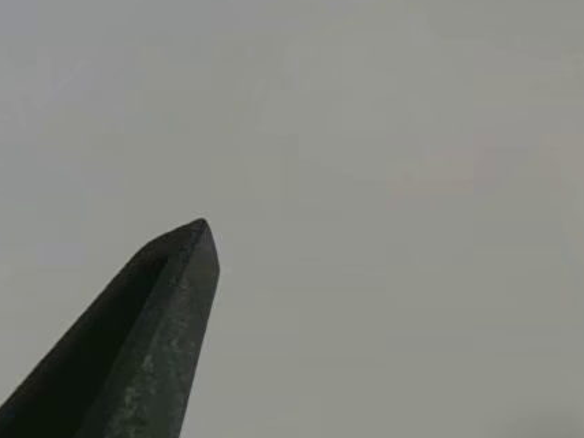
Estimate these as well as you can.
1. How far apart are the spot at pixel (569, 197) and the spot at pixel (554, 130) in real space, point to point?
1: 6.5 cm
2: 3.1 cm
2
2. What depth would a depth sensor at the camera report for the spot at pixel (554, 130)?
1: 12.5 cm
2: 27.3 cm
2
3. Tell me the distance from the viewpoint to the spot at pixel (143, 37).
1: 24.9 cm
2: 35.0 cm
2
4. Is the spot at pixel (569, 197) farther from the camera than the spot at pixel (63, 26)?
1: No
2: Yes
1
